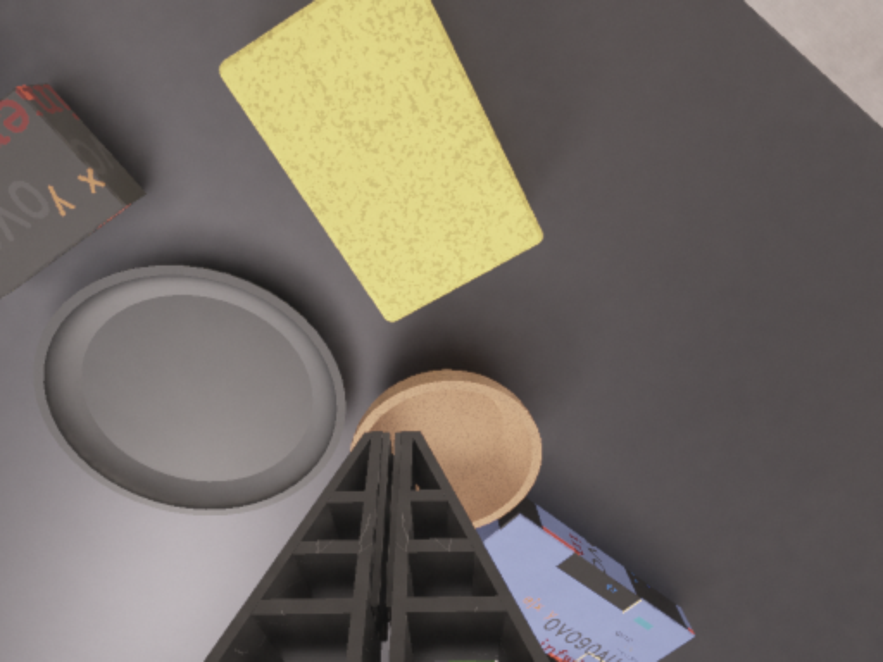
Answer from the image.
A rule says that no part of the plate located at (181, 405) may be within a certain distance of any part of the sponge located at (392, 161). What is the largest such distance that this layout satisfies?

37 millimetres.

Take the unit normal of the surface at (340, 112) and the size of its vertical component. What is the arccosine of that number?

0 deg.

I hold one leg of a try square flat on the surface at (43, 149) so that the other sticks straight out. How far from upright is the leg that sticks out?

0 deg.

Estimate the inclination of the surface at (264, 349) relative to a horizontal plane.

0 deg.

